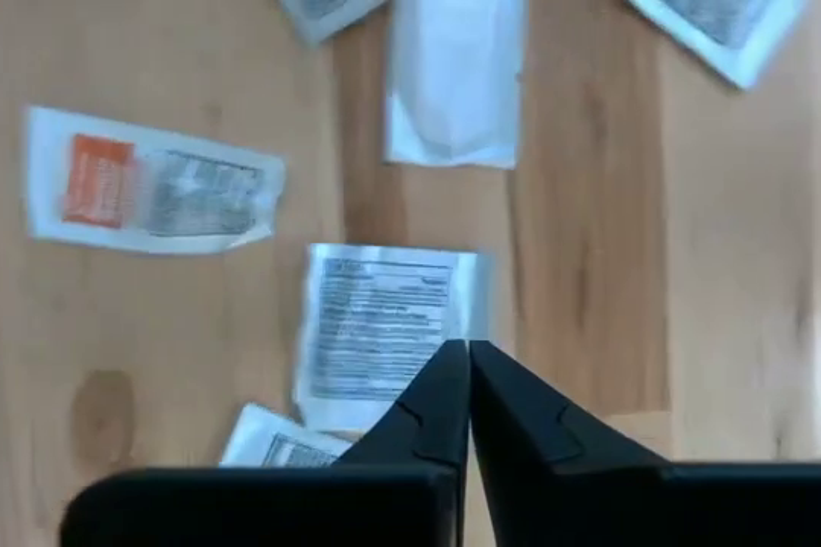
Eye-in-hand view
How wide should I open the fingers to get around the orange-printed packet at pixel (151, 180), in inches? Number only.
1.2
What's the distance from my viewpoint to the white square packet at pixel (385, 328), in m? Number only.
0.131
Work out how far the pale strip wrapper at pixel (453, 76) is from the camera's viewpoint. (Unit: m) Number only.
0.128
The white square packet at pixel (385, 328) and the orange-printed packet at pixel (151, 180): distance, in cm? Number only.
7.0
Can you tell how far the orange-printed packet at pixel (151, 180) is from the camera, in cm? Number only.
12.3
